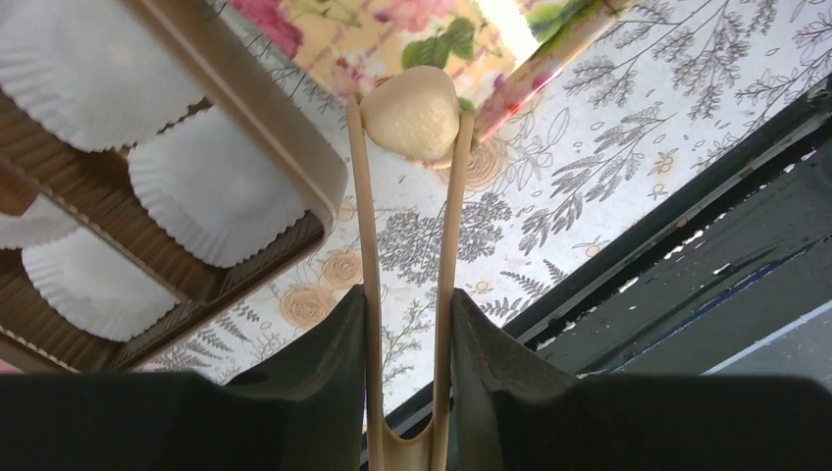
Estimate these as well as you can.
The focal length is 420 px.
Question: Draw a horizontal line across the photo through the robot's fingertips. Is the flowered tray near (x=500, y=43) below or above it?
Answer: above

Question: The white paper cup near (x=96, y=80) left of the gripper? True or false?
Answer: true

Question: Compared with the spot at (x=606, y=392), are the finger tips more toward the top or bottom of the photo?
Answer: top

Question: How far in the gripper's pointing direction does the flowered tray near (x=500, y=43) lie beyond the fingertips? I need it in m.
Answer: 0.116 m

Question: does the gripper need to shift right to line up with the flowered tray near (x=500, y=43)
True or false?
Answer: true

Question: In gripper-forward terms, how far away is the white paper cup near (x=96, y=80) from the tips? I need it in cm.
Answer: 10.5 cm

